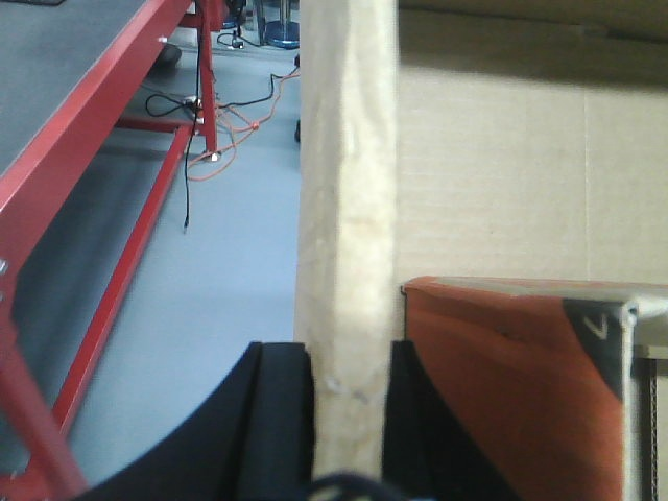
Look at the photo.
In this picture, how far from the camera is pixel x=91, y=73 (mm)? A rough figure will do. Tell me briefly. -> Estimated at 895 mm.
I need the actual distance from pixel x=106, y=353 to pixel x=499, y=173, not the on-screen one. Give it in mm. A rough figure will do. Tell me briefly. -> Just about 1446 mm.
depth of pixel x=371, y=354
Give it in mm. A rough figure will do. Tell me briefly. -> Close to 89 mm.
